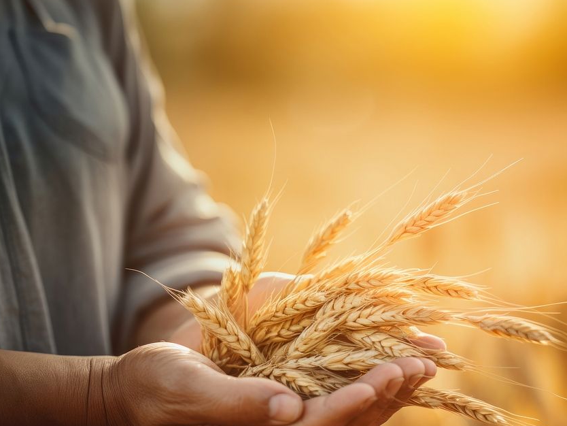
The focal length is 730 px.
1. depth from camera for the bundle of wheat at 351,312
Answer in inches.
16.5 inches, roughly.
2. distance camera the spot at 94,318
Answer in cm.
Estimated at 53.9 centimeters.
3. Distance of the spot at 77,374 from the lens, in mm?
The depth is 450 millimeters.
